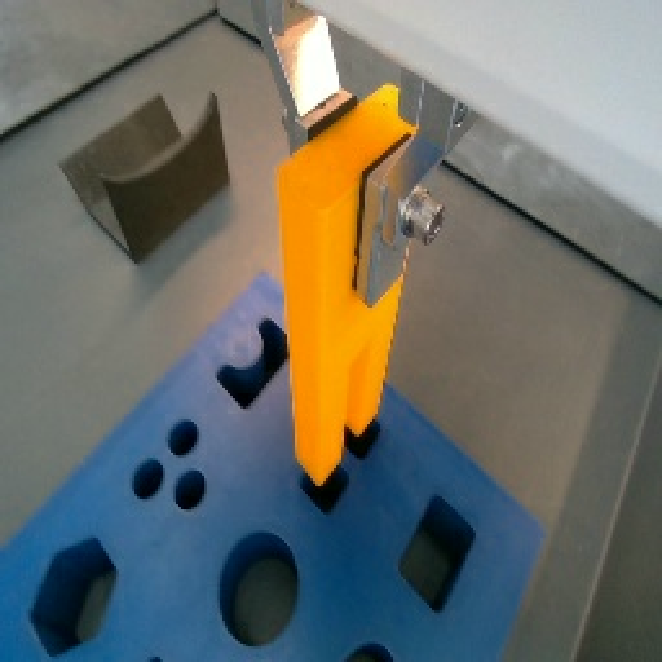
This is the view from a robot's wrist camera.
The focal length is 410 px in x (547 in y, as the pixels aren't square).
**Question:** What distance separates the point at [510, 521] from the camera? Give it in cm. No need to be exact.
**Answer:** around 23 cm

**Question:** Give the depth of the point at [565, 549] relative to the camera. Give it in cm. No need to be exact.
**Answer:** around 27 cm

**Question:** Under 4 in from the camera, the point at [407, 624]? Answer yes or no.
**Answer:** no

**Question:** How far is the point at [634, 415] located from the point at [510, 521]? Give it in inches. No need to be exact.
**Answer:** around 7 in

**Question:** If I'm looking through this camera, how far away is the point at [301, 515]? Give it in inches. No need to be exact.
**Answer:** around 9 in

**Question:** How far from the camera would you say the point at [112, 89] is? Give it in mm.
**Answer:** around 505 mm

